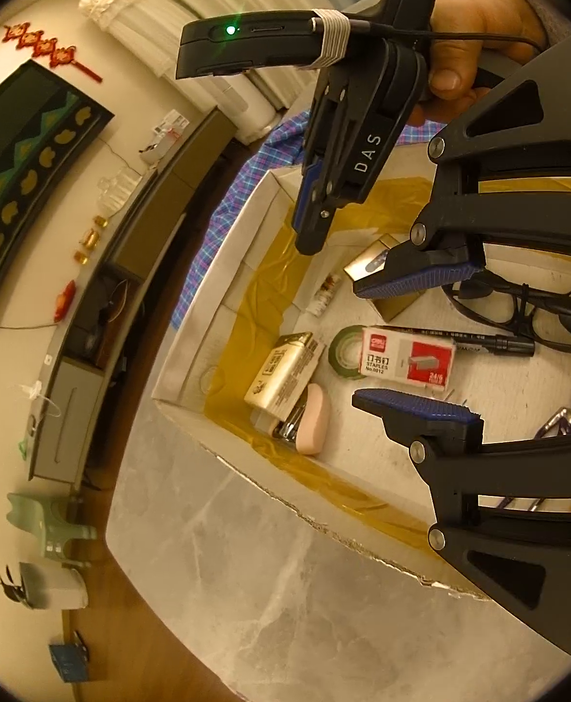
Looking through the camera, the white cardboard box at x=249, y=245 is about 23.3 centimeters away.
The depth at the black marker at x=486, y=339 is 18.4 centimeters.
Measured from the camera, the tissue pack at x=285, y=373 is 23.5 centimeters away.
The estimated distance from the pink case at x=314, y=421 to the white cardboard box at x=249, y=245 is 15.2 centimeters.
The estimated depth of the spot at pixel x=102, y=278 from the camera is 136.6 centimeters.
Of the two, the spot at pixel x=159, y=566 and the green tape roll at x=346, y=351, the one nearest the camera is the green tape roll at x=346, y=351.
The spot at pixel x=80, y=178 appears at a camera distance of 116.3 centimeters.
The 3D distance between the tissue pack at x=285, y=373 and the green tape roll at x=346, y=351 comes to 6.1 centimeters.
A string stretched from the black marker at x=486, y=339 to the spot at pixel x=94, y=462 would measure 187.2 centimeters.
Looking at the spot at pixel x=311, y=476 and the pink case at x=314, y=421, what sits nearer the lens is the spot at pixel x=311, y=476.
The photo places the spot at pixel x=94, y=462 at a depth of 140.1 centimeters.
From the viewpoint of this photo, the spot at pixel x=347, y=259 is 30.1 centimeters away.
